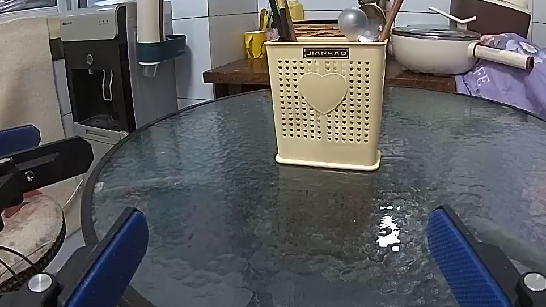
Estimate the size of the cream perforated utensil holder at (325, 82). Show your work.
True size: about 13.3 cm
Edge pixels: (273, 100), (381, 105)
Apparent size = sqrt((381 - 273)^2 + (105 - 100)^2) = 108 px
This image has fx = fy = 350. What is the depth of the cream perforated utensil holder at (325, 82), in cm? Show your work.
Distance from the camera = focal length * true size / apparent size = 350 * 13.3 / 108 = 43.1 cm
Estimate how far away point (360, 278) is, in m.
0.25
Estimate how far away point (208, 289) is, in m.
0.24
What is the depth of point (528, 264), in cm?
22.4
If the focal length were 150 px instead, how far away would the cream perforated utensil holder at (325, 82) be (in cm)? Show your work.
Distance from the camera = focal length * true size / apparent size = 150 * 13.3 / 108 = 18.5 cm
